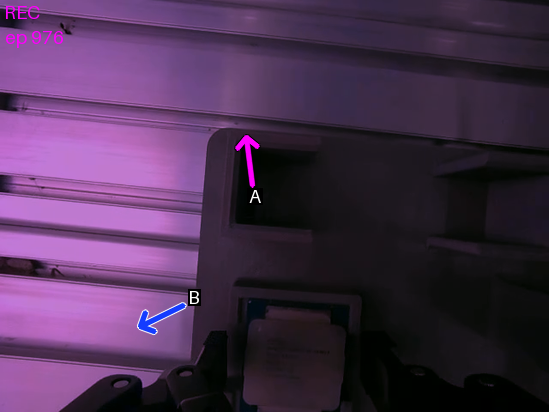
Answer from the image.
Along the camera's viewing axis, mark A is twelve centimetres out.
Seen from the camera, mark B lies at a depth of seventeen centimetres.
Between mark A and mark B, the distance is eleven centimetres.
